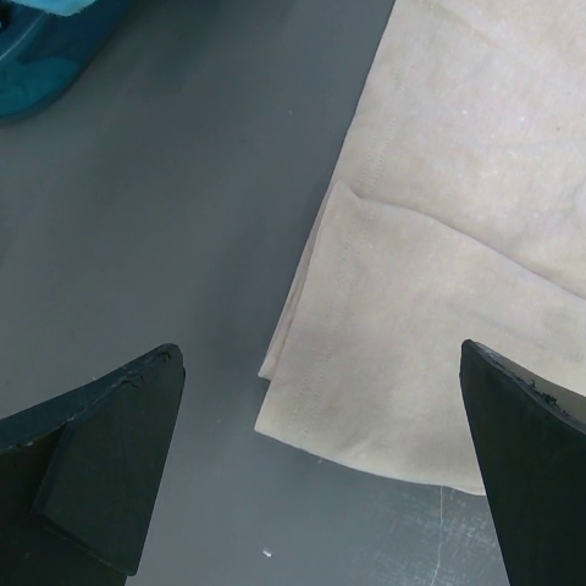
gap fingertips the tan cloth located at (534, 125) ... 18 cm
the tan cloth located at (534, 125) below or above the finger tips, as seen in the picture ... above
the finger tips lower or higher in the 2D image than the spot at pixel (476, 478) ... higher
